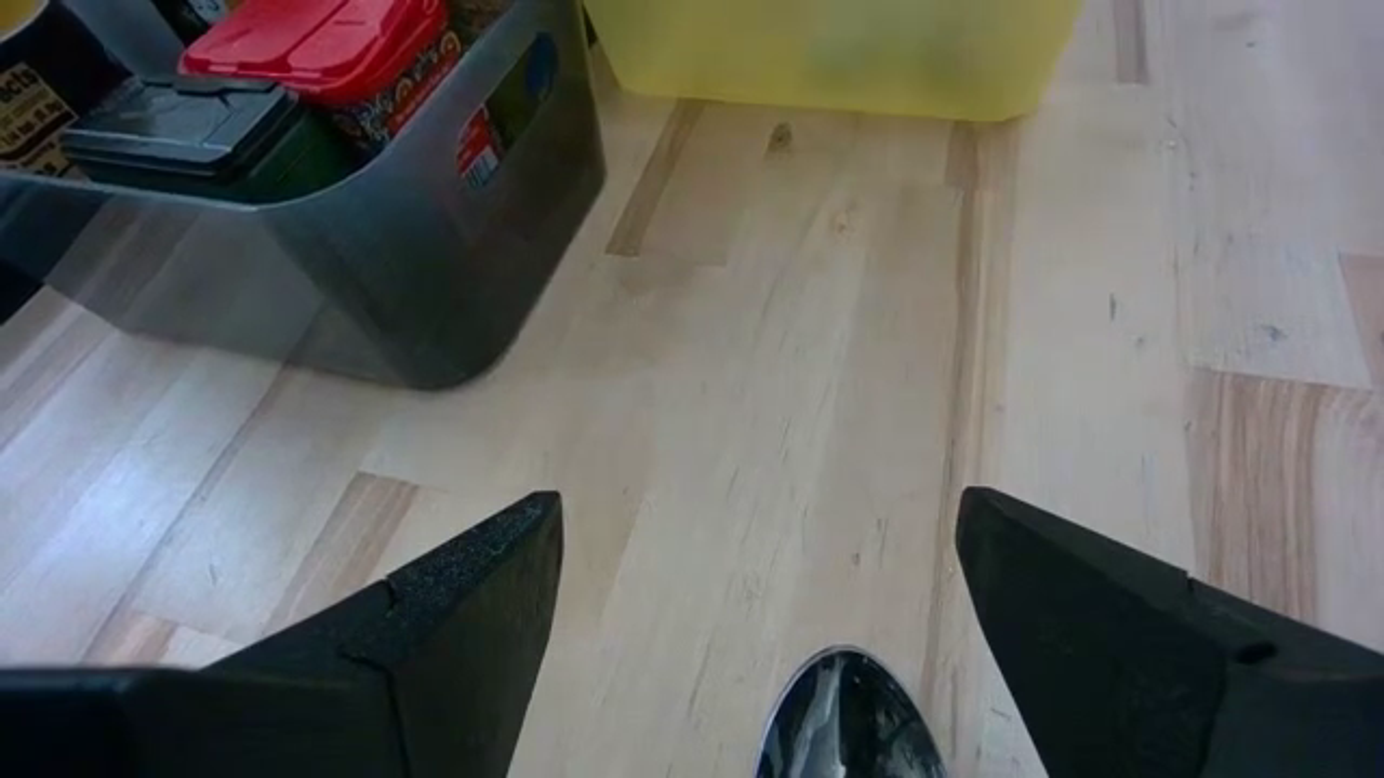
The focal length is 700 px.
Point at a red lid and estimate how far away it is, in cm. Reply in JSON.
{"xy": [334, 46], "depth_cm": 17.4}
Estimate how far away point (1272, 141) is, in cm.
22.8
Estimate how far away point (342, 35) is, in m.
0.176
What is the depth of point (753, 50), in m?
0.259
